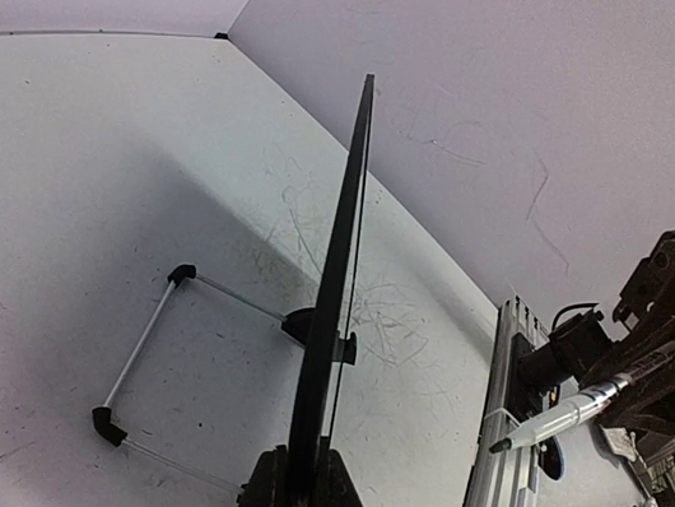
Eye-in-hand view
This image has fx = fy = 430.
distance camera to the spot at x=409, y=345	48.0 centimeters
the spot at x=409, y=345 ↔ the spot at x=7, y=161 distance	44.1 centimeters
the spot at x=553, y=282 rearward offset from the spot at x=82, y=73	30.1 centimeters
the spot at x=8, y=247 to the spot at x=162, y=404 dist	15.2 centimeters
camera range to the spot at x=296, y=291	41.2 centimeters
